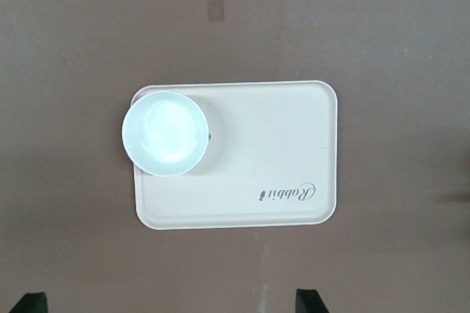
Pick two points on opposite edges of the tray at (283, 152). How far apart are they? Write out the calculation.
Actual size ≈ 22.0 cm
Edge pixels: (234, 83), (238, 226)
Size in the image = √((238 − 234)² + (226 − 83)²) = 143 px
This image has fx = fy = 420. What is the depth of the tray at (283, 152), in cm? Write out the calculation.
Depth = focal length × actual size ÷ size in the image = 420 × 22.0 ÷ 143 = 64.6 cm
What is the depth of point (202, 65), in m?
0.617
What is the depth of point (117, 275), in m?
0.660
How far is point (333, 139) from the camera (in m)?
0.631
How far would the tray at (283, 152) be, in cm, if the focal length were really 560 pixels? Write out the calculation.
Depth = focal length × actual size ÷ size in the image = 560 × 22.0 ÷ 143 = 86.2 cm
